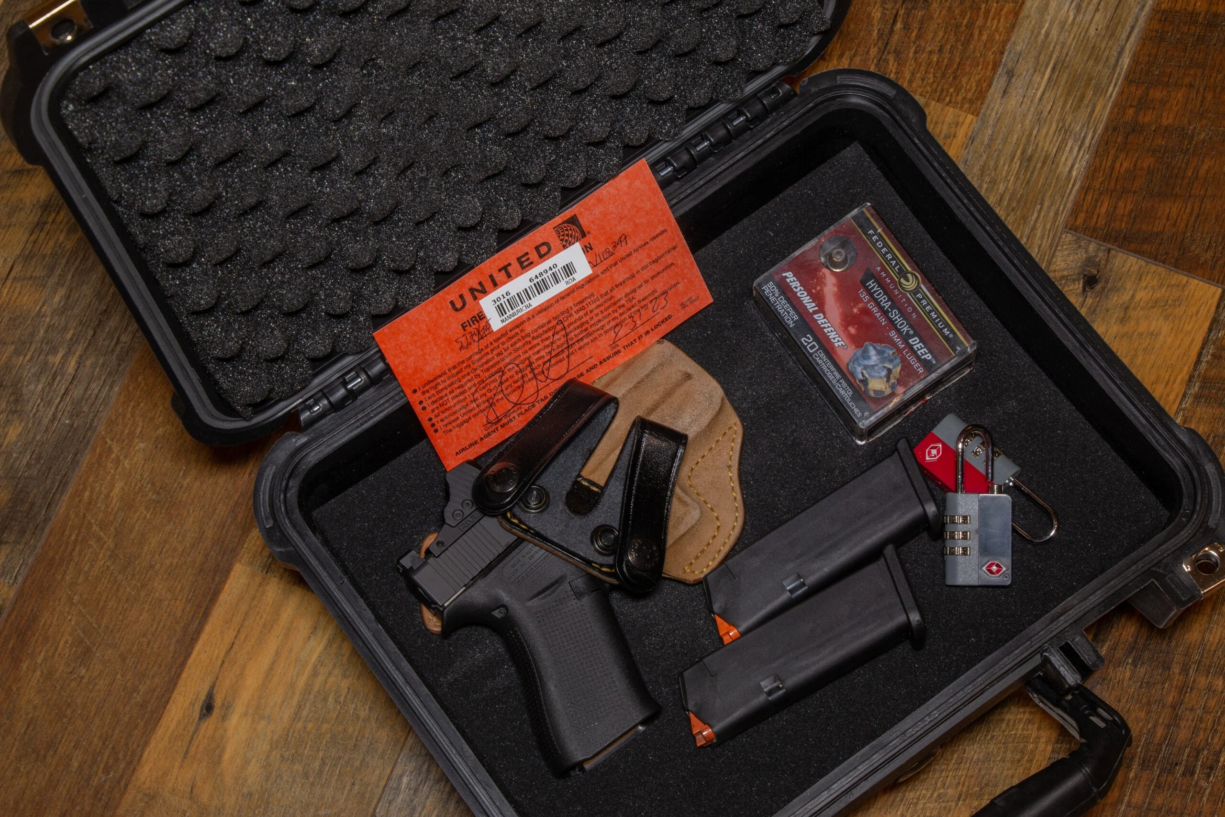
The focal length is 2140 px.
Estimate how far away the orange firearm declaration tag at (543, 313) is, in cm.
100.6
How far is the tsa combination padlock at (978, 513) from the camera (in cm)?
100.1
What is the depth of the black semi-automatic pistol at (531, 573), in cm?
98.1
